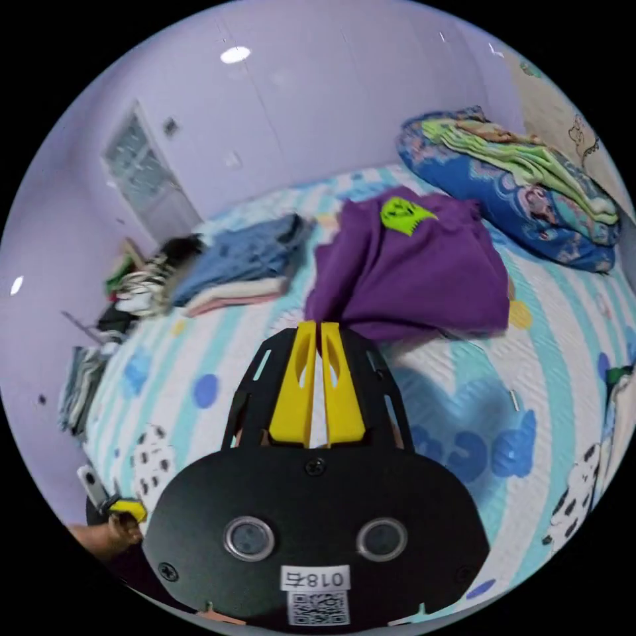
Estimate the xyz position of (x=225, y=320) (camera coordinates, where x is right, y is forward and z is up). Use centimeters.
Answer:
(-21.5, 39.6, 1.1)

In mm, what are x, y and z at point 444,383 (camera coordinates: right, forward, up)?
(154, 195, -72)

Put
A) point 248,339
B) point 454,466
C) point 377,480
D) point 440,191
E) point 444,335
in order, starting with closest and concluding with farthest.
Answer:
1. point 377,480
2. point 454,466
3. point 444,335
4. point 248,339
5. point 440,191

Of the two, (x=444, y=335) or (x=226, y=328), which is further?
(x=226, y=328)

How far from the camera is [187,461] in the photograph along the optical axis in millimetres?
217

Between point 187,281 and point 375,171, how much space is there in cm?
106.9

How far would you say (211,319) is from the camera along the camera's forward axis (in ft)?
1.370

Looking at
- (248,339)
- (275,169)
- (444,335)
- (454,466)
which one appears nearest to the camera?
(454,466)

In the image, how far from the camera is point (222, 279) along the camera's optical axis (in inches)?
15.19

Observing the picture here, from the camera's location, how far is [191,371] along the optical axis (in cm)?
33.5

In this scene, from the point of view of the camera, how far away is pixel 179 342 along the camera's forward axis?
41.1 cm

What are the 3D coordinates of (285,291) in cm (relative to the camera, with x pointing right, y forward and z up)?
(-7.3, 38.4, 7.0)

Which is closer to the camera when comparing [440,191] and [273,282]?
[273,282]

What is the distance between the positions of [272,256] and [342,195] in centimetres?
55.7

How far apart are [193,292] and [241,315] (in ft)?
0.540

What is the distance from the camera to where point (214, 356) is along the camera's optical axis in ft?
1.112

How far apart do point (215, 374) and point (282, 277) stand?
9.17 inches

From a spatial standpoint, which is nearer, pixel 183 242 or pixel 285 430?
pixel 285 430

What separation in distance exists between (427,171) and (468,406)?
2.792 ft

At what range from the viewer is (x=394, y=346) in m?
0.245

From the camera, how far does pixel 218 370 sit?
0.314 meters

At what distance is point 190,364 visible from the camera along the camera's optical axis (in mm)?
349

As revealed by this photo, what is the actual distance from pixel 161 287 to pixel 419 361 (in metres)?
0.726
